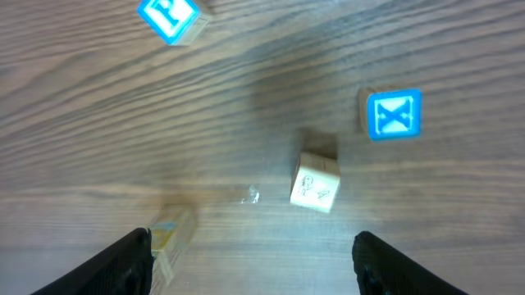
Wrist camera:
1. Quick one: is the pale wooden cube at (316, 183) under 8 cm wide?
Yes
2. What's the depth to the pale wooden cube at (316, 183) in centimeters? A rough figure will do. Number only.
19
